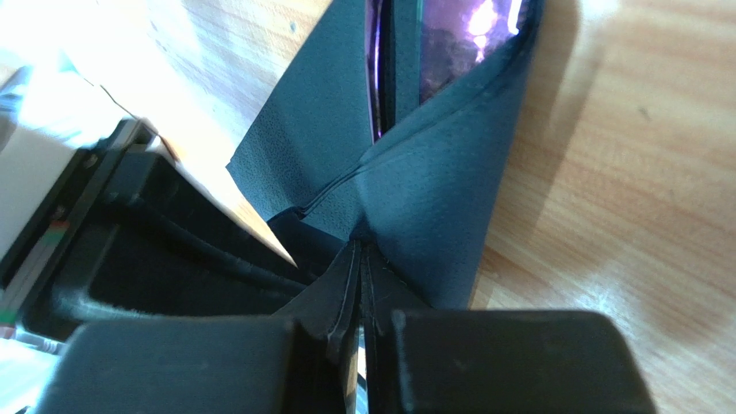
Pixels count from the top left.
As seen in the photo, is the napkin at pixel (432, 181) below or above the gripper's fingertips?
above
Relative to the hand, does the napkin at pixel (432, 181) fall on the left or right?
right
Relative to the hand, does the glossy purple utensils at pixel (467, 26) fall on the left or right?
right
